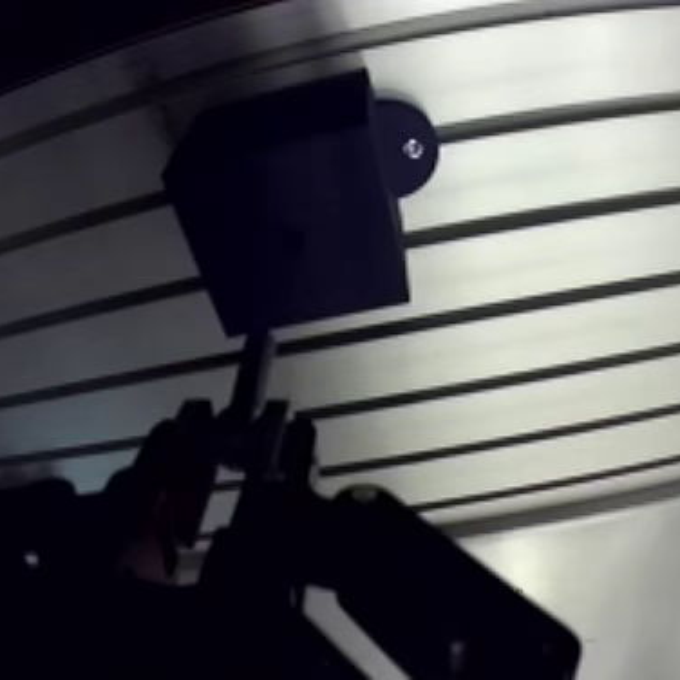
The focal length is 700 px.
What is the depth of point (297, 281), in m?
0.257
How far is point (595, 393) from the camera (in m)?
0.391
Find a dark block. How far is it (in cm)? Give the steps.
Location: (286, 207)
Edges: (184, 230), (386, 185)
Apparent size = sqrt((386 - 184)**2 + (230 - 185)**2) = 207 px
Actual size ~ 7.4 cm
Distance = focal length * actual size / apparent size = 700 * 7.4 / 207 = 25.0 cm
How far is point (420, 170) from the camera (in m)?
0.289
